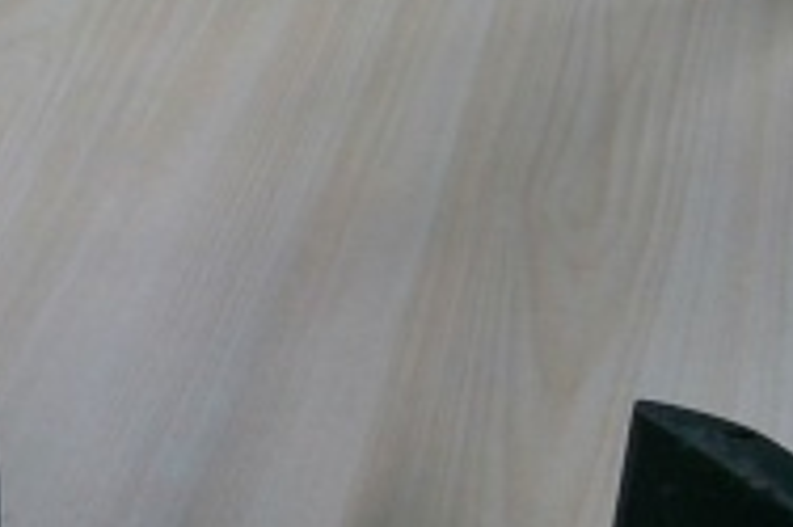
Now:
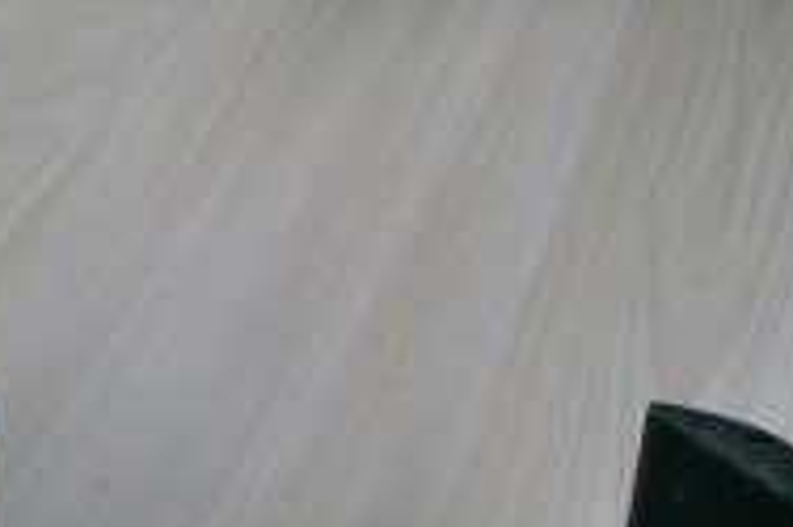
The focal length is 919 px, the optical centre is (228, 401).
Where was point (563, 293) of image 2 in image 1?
[443, 296]
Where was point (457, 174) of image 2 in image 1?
[333, 186]
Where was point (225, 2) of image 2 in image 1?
[93, 32]
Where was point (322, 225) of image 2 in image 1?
[201, 253]
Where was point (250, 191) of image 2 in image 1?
[128, 226]
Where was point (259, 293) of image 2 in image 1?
[141, 330]
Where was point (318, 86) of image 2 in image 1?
[190, 109]
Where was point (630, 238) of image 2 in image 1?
[508, 232]
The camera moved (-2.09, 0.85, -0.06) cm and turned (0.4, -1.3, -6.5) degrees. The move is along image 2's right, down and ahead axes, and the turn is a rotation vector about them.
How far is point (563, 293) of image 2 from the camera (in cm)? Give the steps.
Match in image 1: (443, 296)
Lens distortion: small
Corrected for the turn = (443, 296) rotated by (-0.4, 1.3, 6.5) degrees = (475, 328)
Disparity in x = 475 − 563 = -88 px
Pixels from centre = 475 − 228 = 247 px
Depth = (focal length × move right − pixels from centre × move ahead) ÷ disparity = (919 × (-2.09) − 247 × (-0.06)) ÷ (-88) = (-1920.71 − (-14.82)) ÷ (-88) = -1905.89 ÷ (-88) = 21.7 cm
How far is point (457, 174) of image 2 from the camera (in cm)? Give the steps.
Match in image 1: (333, 186)
Lens distortion: small
Corrected for the turn = (333, 186) rotated by (-0.4, 1.3, 6.5) degrees = (377, 207)
Disparity in x = 377 − 457 = -80 px
Pixels from centre = 377 − 228 = 149 px
Depth = (focal length × move right − pixels from centre × move ahead) ÷ disparity = (919 × (-2.09) − 149 × (-0.06)) ÷ (-80) = (-1920.71 − (-8.94)) ÷ (-80) = -1911.77 ÷ (-80) = 23.9 cm
